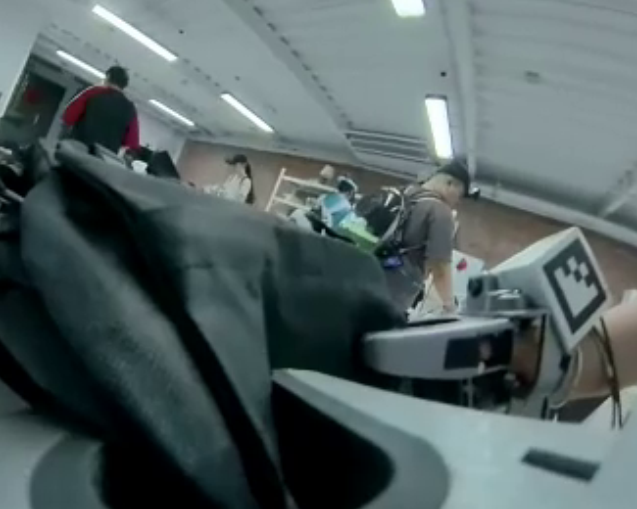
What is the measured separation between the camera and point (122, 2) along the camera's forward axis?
234.9 cm

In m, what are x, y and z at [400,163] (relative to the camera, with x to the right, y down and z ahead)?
(1.326, -1.400, 4.580)

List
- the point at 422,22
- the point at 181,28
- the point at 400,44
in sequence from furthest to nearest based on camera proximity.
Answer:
the point at 181,28 > the point at 400,44 > the point at 422,22

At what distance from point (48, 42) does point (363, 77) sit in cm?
517.1

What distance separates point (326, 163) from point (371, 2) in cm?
289.3

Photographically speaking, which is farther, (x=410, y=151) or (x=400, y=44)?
(x=410, y=151)

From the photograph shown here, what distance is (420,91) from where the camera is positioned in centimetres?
308.3

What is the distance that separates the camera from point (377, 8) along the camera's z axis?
6.770 feet

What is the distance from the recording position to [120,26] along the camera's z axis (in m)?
2.291

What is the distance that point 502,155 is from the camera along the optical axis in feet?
12.087

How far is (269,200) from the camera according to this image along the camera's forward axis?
4.729m

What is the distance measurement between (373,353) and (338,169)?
508.1 centimetres

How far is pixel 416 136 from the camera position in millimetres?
4152

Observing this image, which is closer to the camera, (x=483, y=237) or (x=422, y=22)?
(x=422, y=22)

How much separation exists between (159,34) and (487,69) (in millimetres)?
3994

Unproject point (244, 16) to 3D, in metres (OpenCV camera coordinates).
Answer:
(-0.616, -2.341, 2.304)

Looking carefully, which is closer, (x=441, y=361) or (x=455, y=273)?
(x=441, y=361)

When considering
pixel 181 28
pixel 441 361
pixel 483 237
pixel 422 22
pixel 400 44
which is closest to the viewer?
pixel 441 361

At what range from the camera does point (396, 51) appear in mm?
2556

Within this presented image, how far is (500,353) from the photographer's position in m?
0.193

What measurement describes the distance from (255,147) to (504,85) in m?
3.670

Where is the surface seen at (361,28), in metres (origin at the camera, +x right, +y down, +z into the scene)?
(0.505, -2.082, 2.365)

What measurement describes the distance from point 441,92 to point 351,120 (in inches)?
65.87
